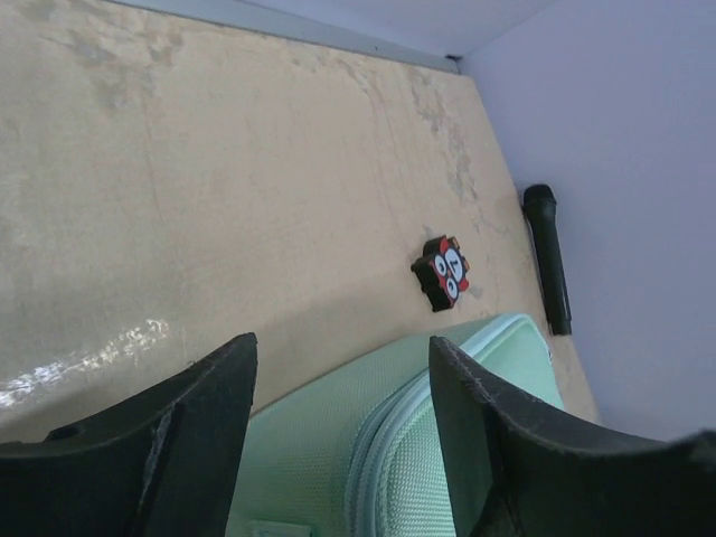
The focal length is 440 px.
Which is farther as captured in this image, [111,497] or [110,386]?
[110,386]

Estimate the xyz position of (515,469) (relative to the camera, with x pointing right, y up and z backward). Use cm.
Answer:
(2.4, -3.1, -6.8)

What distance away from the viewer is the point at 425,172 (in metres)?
0.446

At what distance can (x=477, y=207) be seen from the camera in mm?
532

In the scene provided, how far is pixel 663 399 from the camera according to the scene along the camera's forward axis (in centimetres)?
68.8

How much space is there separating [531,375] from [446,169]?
286 millimetres

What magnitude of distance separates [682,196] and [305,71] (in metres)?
0.560

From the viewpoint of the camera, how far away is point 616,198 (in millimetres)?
641

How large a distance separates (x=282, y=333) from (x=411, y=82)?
352 millimetres

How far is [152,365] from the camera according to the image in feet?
0.608

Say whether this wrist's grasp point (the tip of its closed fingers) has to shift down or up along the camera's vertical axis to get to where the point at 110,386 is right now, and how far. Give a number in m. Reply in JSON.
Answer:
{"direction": "down", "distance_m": 0.021}

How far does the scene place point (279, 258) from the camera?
10.17 inches

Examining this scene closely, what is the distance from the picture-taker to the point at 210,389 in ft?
0.332

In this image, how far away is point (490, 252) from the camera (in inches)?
20.70

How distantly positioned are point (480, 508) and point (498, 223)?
1.741 ft

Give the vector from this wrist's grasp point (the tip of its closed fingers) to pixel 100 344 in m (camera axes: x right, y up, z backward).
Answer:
(-0.097, -0.004, -0.024)

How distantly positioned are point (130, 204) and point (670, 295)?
2.357 ft

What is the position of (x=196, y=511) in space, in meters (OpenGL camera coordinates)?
(-0.036, -0.052, -0.093)

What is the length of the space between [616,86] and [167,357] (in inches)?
26.45

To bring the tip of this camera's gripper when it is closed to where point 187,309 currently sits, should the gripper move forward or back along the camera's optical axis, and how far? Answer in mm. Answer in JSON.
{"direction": "forward", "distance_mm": 57}

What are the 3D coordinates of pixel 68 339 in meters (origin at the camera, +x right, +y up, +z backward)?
(-0.113, -0.026, -0.164)

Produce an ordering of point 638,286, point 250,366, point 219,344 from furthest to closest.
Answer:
point 638,286
point 219,344
point 250,366

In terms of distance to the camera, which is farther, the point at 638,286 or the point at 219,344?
the point at 638,286

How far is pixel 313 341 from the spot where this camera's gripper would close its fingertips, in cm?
11.7

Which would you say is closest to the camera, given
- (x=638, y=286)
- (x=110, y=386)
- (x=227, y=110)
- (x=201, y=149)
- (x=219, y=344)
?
(x=110, y=386)

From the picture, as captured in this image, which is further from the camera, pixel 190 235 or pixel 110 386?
pixel 190 235

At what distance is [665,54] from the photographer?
56.9 cm
